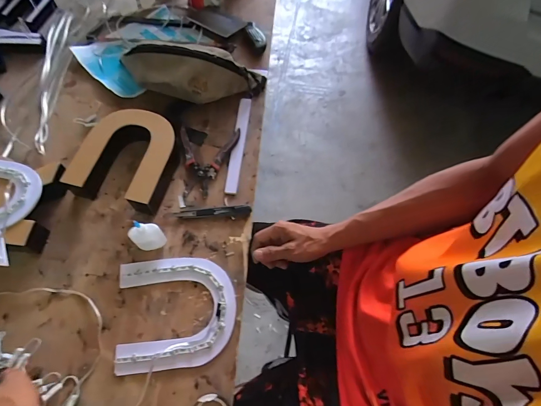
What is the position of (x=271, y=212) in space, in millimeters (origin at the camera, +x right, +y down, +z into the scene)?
(-1, 40, 1384)

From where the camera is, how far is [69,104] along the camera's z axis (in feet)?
2.108

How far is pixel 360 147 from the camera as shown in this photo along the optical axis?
5.362ft

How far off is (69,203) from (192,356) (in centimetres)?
35.3

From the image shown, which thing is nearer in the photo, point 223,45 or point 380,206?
point 380,206

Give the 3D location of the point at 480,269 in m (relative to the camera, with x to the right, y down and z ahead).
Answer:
(0.167, 0.053, 0.270)

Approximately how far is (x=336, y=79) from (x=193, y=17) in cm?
120.4

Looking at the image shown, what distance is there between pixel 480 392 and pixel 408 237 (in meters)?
0.255

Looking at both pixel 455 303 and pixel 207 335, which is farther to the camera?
pixel 207 335

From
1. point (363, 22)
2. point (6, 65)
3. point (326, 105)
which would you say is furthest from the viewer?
point (363, 22)

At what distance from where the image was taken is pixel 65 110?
2.108 ft

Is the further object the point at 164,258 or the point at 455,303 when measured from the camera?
the point at 164,258

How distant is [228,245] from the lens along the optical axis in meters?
0.535

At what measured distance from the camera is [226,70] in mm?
615

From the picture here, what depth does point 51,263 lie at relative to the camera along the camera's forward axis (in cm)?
49.7

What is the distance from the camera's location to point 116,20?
2.480 ft

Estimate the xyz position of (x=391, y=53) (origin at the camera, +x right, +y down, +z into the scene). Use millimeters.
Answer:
(681, -852, 1863)

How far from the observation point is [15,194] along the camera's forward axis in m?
0.478

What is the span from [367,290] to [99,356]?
0.406m

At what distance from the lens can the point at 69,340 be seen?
1.467ft

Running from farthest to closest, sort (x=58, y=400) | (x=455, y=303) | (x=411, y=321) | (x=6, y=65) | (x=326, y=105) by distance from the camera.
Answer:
(x=326, y=105)
(x=6, y=65)
(x=58, y=400)
(x=411, y=321)
(x=455, y=303)

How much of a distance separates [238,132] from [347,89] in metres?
1.365

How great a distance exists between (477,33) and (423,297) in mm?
1120
